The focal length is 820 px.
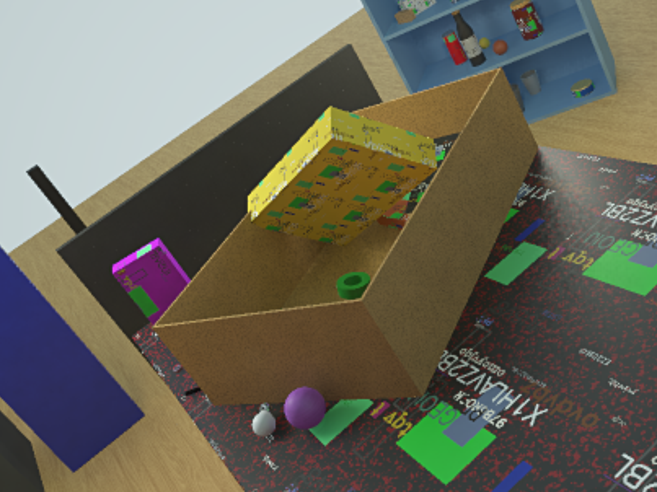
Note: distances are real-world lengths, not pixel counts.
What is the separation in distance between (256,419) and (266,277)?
1.109 feet

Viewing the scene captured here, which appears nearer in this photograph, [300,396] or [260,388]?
[300,396]

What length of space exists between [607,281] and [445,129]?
551 millimetres

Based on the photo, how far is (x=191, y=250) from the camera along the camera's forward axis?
1.826 meters

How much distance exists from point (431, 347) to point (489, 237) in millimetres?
255

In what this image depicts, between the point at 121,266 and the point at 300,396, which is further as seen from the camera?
the point at 121,266

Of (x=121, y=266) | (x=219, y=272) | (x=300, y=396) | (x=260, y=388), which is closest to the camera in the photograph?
(x=300, y=396)

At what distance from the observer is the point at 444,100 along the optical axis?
1483 millimetres

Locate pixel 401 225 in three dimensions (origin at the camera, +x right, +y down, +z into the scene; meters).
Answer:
(0.131, -0.036, 1.458)

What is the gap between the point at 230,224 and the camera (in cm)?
185.2

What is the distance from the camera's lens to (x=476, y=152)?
1280 millimetres

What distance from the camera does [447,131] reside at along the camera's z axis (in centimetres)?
152.4

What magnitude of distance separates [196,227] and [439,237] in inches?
31.41

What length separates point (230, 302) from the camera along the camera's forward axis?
1.377 meters

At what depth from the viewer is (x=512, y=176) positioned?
4.478 ft

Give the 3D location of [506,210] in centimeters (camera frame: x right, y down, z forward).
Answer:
(29.1, -5.7, 132.9)

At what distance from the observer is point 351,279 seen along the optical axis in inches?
53.24
